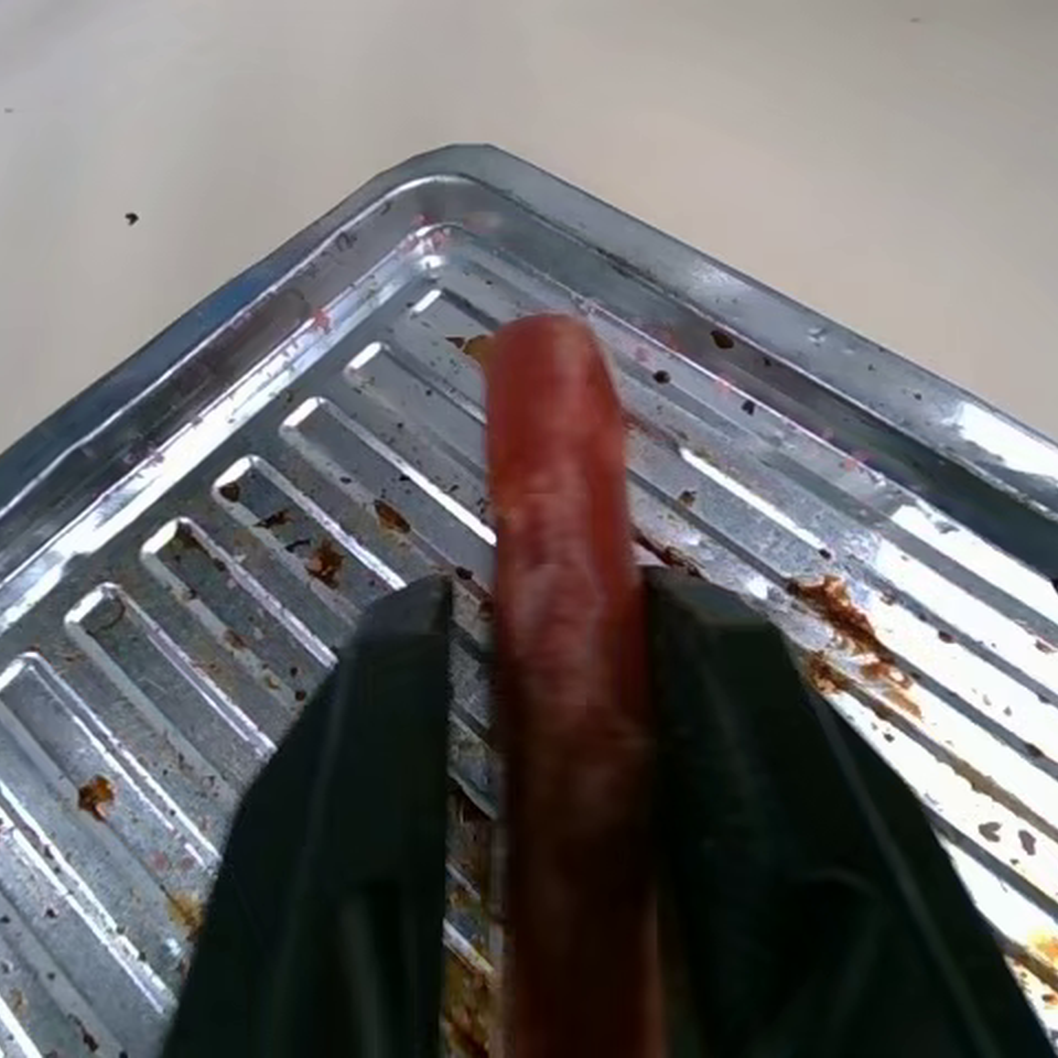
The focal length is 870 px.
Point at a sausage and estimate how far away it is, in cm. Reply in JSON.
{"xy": [571, 671], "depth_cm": 8.6}
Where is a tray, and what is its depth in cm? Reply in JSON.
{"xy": [58, 673], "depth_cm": 11.1}
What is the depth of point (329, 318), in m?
0.133
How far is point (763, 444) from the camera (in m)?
0.115
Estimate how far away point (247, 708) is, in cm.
10.8
